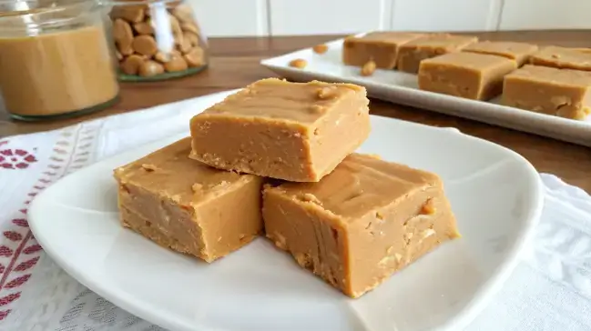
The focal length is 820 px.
The fudge square at (359, 221) — how wide is it in reality?
Answer:
33 millimetres.
What would a ruler say the top fudge square at (282, 129) is, lengthwise?
Answer:
45 millimetres.
Estimate how far from the lens the fudge square at (359, 221) is.
Answer:
183 millimetres.
Estimate how far from the lens the top fudge square at (282, 129) is.
Answer:
200 millimetres.
